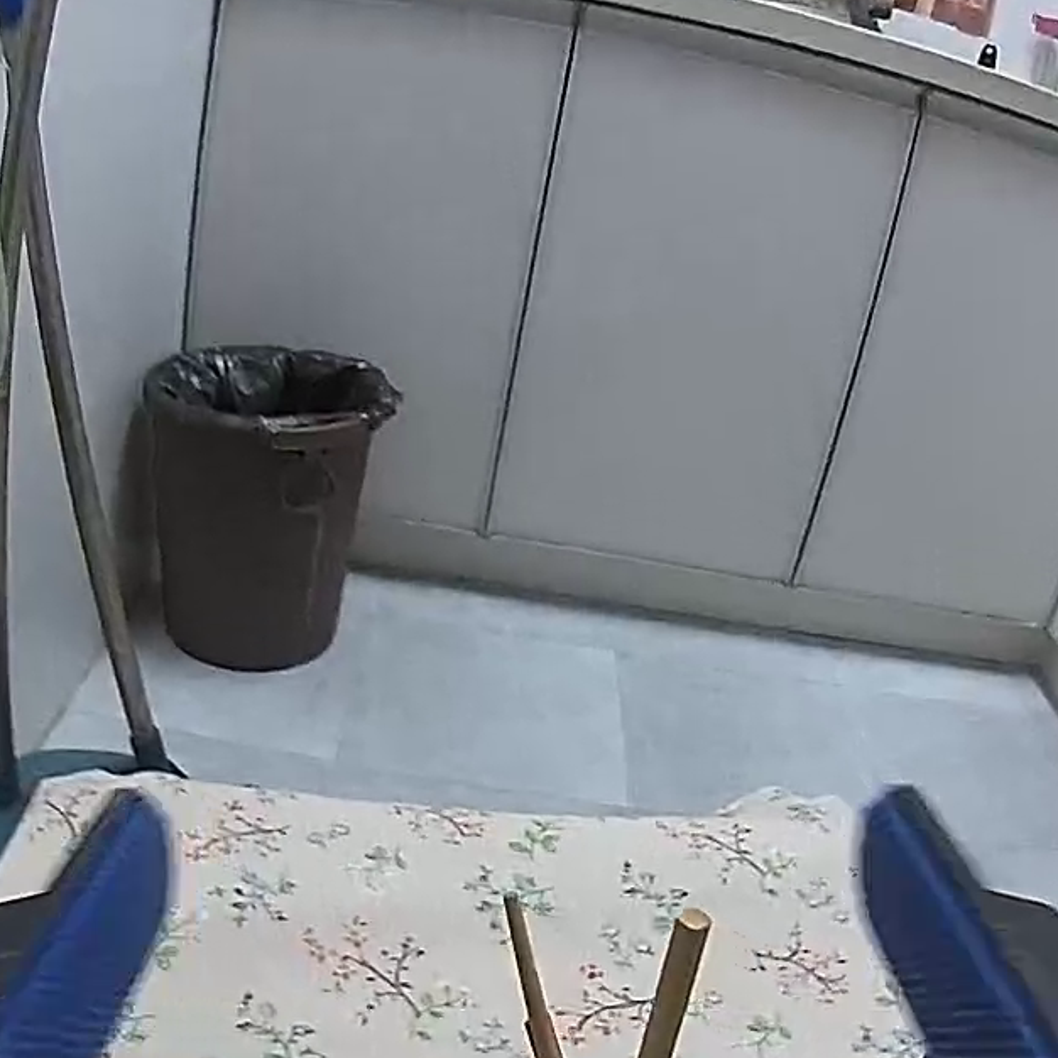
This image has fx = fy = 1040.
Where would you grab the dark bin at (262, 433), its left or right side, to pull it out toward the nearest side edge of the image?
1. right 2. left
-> 2
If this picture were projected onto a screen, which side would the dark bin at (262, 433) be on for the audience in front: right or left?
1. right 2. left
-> 2
